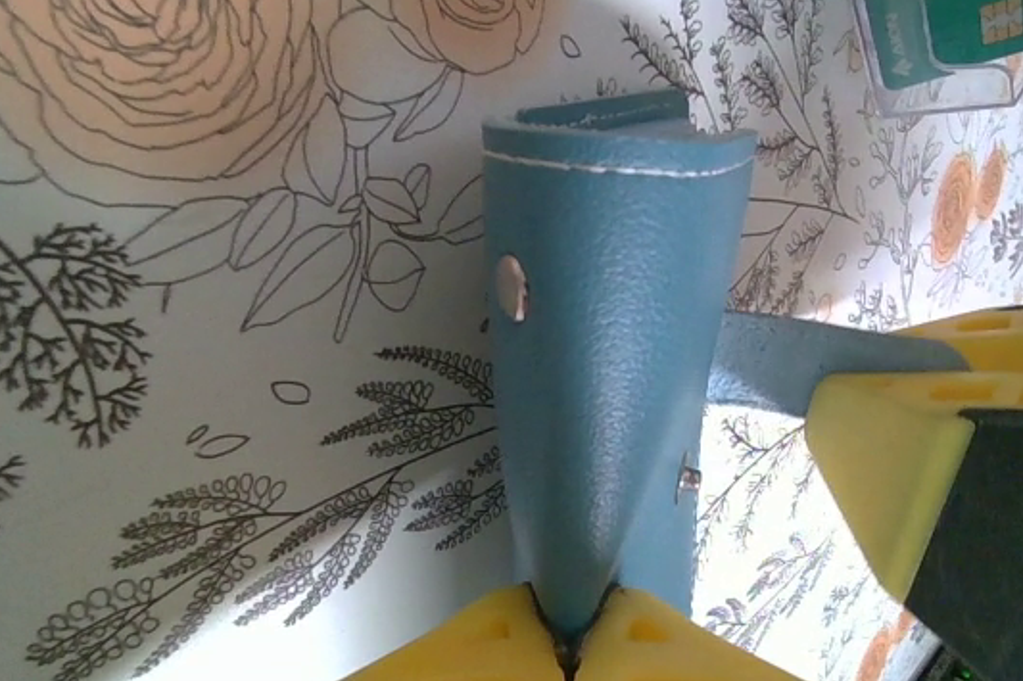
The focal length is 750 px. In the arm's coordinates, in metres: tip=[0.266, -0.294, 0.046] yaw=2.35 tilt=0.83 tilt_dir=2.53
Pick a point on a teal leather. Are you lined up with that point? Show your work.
Teal leather: at (617, 204)
Going straight down, the gripper lands at: (412, 540)
Gap right in the image ≈ -0.005 m, after correcting for the viewing angle (in raw pixels, the point is right of the landing spot)
Gap up in the image ≈ 0.054 m
Image right, in the arm's axes = (cos(yaw), sin(yaw)) = (cos(2.35), sin(2.35)) = (-0.703, 0.711)
Image up, in the arm's axes = (-sin(yaw), cos(yaw)) = (-0.711, -0.703)
Move = gap right × image right + gap up × image up = -0.005 × (-0.703, 0.711) + 0.054 × (-0.711, -0.703) = (-0.035, -0.042) m
Target = tip + move = (0.266, -0.294) + (-0.035, -0.042) = (0.231, -0.336) m
Length of the move = √((-0.035)² + (-0.042)²) = 0.055 m
Lined up (within 0.02 m)? 0.055 ≥ 0.02, so no
